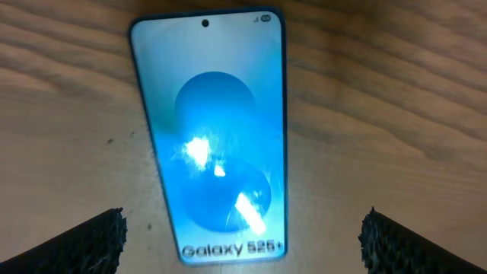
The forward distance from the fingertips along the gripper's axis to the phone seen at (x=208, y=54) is 2.2 inches.
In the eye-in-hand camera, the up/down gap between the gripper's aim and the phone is 2.2 inches up.
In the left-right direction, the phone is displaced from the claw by 0.7 inches left.
